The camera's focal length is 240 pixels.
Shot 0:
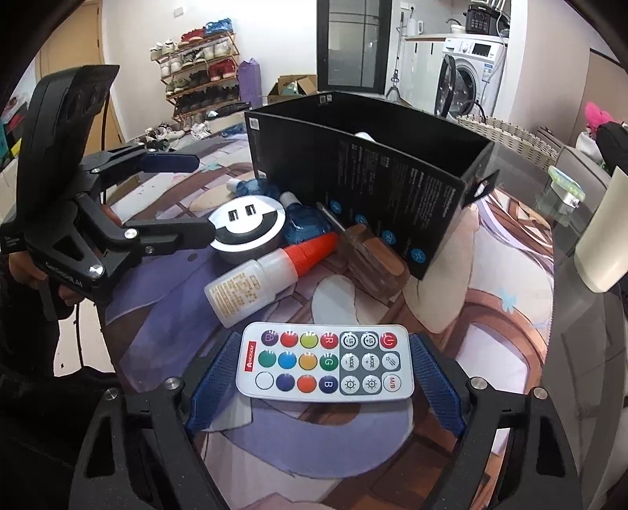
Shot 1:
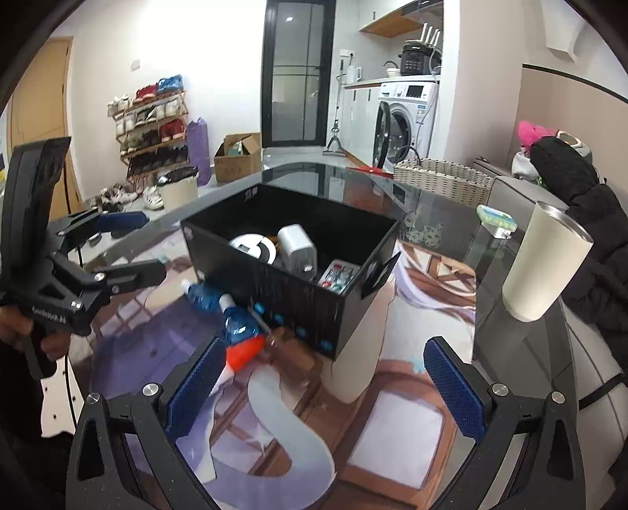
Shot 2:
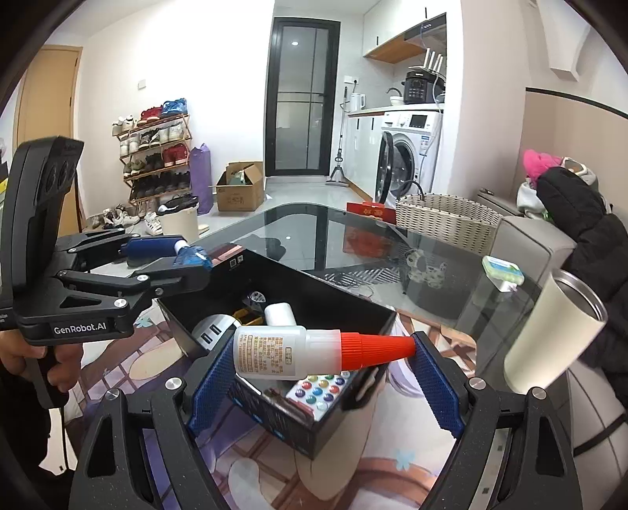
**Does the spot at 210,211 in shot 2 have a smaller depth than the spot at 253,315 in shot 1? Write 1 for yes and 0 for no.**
0

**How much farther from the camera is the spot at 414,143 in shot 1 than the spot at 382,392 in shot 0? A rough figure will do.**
1021 mm

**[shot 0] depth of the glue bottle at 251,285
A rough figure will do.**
~123 mm

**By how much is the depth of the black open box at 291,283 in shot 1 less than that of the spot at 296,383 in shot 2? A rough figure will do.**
48 mm

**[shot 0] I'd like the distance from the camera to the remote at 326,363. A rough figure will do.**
~109 mm

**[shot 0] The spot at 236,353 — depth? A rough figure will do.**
~108 mm

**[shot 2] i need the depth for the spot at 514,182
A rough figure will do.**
~1029 mm

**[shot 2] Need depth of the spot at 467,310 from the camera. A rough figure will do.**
~306 mm

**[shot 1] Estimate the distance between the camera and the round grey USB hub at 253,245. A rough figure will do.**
~248 mm

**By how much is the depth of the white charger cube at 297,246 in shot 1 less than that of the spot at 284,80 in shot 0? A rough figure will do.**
1210 mm

